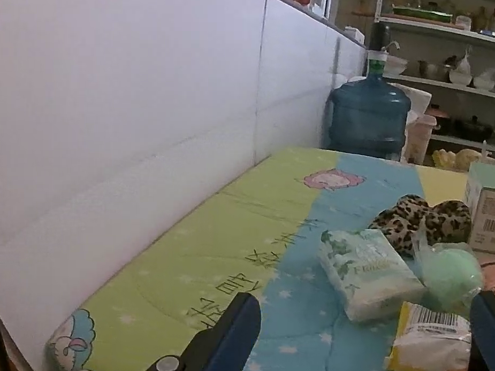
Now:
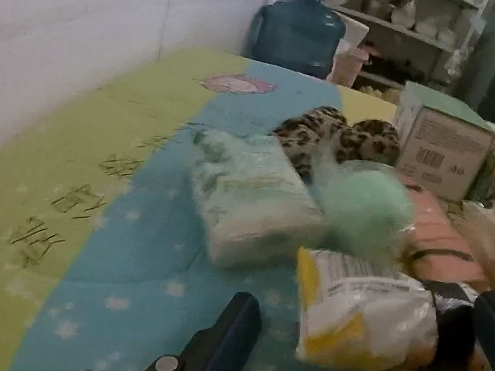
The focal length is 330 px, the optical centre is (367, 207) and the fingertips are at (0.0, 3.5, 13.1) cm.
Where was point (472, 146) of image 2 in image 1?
out of view
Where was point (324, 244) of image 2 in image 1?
[420, 301]
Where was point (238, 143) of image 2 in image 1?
[355, 238]
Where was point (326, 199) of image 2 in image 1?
[422, 272]
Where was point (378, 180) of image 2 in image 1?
[454, 257]
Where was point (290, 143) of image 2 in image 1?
[390, 231]
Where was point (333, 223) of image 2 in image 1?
[428, 288]
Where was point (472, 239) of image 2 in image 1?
out of view
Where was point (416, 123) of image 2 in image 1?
[480, 201]
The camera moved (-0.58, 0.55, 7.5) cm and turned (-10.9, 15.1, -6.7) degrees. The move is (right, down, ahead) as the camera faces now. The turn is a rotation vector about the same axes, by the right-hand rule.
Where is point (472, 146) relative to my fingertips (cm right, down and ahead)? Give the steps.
In image 1: out of view, so can't triangulate
Depth ≈ 23.3 cm
Right of the camera ≈ 7.8 cm
Down from the camera ≈ -4.6 cm
From the fingertips = (right, down, depth) - fingertips = (7.8, -4.6, 23.3) - (0.0, 3.5, 13.1) = (7.8, -8.1, 10.2) cm
If I closed now, would that point be between the fingertips? no
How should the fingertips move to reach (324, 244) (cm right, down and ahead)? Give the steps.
In image 1: (420, 301)
Lens distortion: small
With the camera's turn undone = (420, 301) rotated by (10.9, -15.1, 6.7) degrees = (325, 236)
Parallax in y = 236 - 244 = -8 px, too small to triangulate
Depth ≈ 14.5 cm
Right of the camera = (x - centre x) × depth / focal length = (324 - 367) × 14.5 / 330 = -1.9 cm
Down from the camera = (y - centre y) × depth / focal length = (244 - 207) × 14.5 / 330 = 1.6 cm
From the fingertips = (right, down, depth) - fingertips = (-1.9, 1.6, 14.5) - (0.0, 3.5, 13.1) = (-1.9, -1.9, 1.4) cm
If I closed now, would that point be between the fingertips? no
